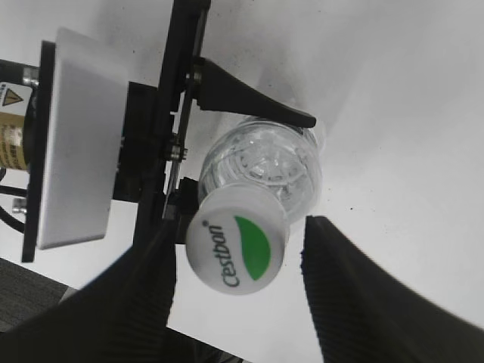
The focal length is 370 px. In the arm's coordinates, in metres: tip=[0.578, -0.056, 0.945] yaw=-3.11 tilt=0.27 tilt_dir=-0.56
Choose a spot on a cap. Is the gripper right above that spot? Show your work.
Cap: at (236, 250)
Spot straight below the gripper: (240, 245)
Offset right in the picture: about 0.002 m
Offset up in the picture: about 0.006 m
Picture right, in the arm's axes = (cos(yaw), sin(yaw)) = (cos(-3.11), sin(-3.11)) = (-1.000, -0.032)
Picture up, in the arm's axes = (-sin(yaw), cos(yaw)) = (0.032, -1.000)
Move = offset right * picture right + offset up * picture up = 0.002 * (-1.000, -0.032) + 0.006 * (0.032, -1.000) = (-0.002, -0.006) m
New position = tip + move = (0.578, -0.056) + (-0.002, -0.006) = (0.576, -0.062) m
Distance to move = sqrt((-0.002)^2 + (-0.006)^2) = 0.006 m
Lined up (within 0.02 m)? 0.006 < 0.02, so yes
